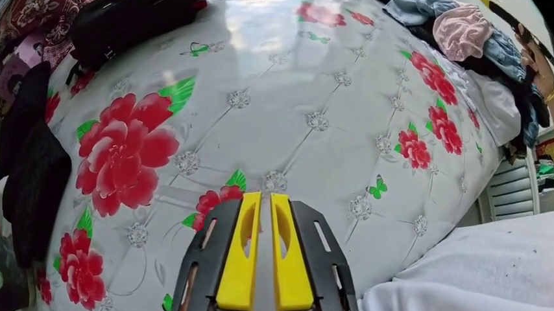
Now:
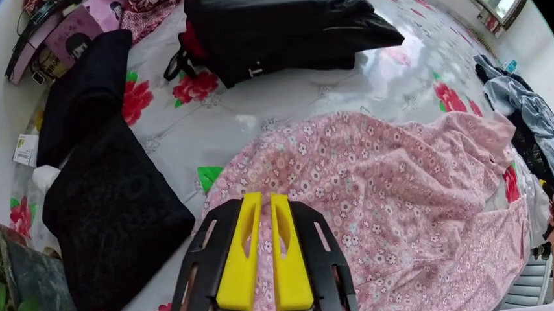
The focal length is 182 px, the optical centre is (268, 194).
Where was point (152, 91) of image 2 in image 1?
[60, 96]
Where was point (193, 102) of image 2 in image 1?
[80, 92]
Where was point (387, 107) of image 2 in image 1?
[222, 33]
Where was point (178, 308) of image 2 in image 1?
on the gripper
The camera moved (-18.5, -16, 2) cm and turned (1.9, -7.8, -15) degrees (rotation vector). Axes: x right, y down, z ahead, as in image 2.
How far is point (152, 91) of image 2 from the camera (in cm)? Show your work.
Match in image 1: (60, 96)
Lens distortion: too large to triangulate
Estimated depth ~ 26.6 cm
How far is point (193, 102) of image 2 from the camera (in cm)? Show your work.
Match in image 1: (80, 92)
Lens distortion: too large to triangulate
Estimated depth ~ 25.9 cm
